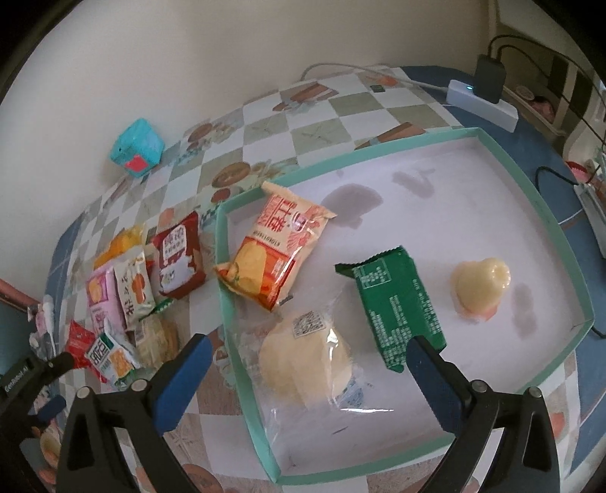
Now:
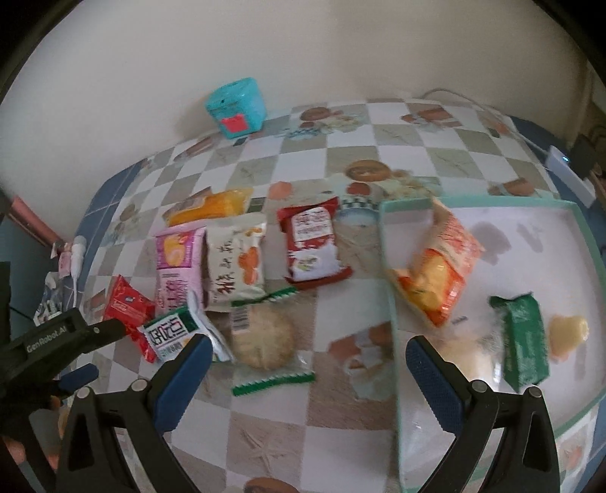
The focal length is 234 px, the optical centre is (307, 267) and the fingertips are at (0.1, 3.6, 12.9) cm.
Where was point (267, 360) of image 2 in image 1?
[154, 361]
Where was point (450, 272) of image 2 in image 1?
[269, 253]
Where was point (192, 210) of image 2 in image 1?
[104, 254]
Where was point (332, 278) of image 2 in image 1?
[189, 285]
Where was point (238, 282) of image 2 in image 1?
[134, 304]
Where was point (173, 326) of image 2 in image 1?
[100, 347]
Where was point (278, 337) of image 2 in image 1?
[158, 340]
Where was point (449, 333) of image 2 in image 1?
[279, 314]
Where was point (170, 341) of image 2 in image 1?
[103, 360]
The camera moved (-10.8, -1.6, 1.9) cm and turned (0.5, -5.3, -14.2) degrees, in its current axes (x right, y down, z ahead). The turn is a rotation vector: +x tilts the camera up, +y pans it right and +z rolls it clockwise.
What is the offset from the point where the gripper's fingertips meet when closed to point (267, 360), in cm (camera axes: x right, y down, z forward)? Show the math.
Same point in image 1: (154, 361)
Lens distortion: too large to triangulate
Estimated depth: about 15.7 cm
Right of the camera: about -2.9 cm
Down from the camera: about 6.7 cm
From the fingertips = (right, down, depth) - fingertips = (-2.9, 6.7, 15.7) - (0.1, 3.6, 12.9) = (-3.0, 3.1, 2.8) cm
Between the fingers? no
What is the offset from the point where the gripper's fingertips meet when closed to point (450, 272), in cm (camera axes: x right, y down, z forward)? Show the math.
Same point in image 1: (269, 253)
Lens distortion: too large to triangulate
Estimated depth: about 13.9 cm
Right of the camera: about 9.9 cm
Down from the camera: about 0.3 cm
From the fingertips = (right, down, depth) - fingertips = (9.9, 0.3, 13.9) - (0.1, 3.6, 12.9) = (9.8, -3.3, 1.0) cm
Between the fingers? no
